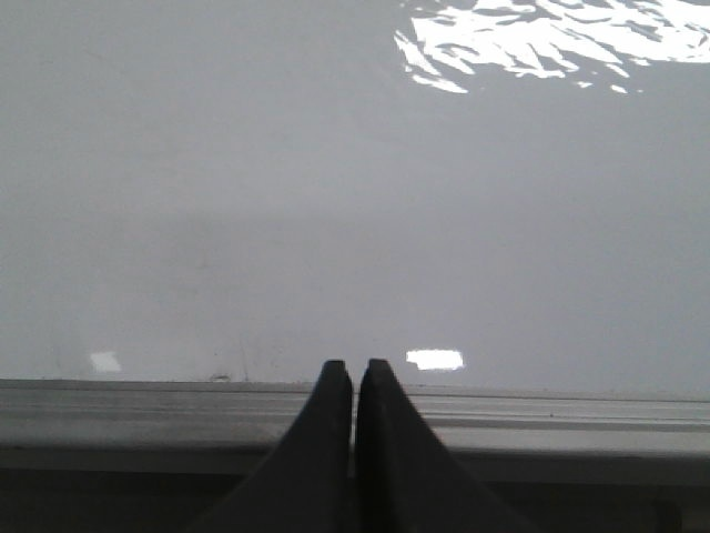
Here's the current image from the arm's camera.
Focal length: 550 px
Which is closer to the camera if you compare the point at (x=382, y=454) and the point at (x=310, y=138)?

the point at (x=382, y=454)

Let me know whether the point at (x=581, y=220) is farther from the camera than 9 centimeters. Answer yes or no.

yes

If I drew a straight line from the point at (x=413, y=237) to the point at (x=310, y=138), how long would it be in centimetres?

4.7 centimeters

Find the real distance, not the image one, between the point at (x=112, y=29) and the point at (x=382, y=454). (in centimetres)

17.0 centimeters

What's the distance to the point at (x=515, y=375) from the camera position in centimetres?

16.9 centimeters

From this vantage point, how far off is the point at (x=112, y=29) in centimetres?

18.5 centimeters

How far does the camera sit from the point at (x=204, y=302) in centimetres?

17.5 centimeters

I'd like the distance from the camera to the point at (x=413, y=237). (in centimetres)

17.4 centimeters

